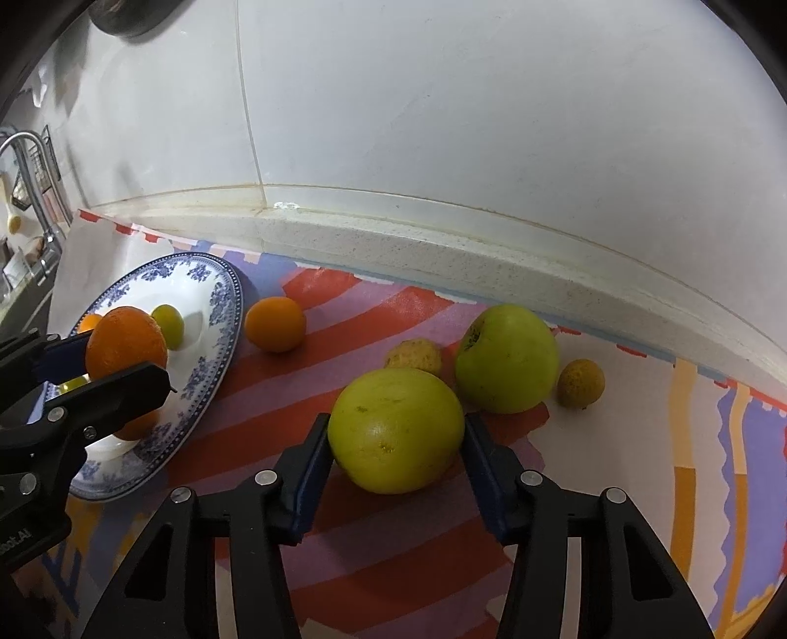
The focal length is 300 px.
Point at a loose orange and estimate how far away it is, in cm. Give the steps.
Location: (276, 323)
Edge pixels: (275, 296), (275, 354)
Size in the image = 354 − 296 = 58 px
True size ≈ 3.1 cm
Depth = focal length × true size ÷ size in the image = 300 × 3.1 ÷ 58 = 16.0 cm
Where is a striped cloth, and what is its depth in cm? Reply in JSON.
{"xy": [345, 516], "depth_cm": 11.2}
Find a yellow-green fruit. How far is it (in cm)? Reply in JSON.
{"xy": [396, 430], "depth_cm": 9.0}
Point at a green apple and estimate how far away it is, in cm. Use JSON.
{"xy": [507, 364], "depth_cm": 11.6}
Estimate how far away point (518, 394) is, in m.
0.12
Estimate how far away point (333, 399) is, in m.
0.15
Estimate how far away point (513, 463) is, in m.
0.08
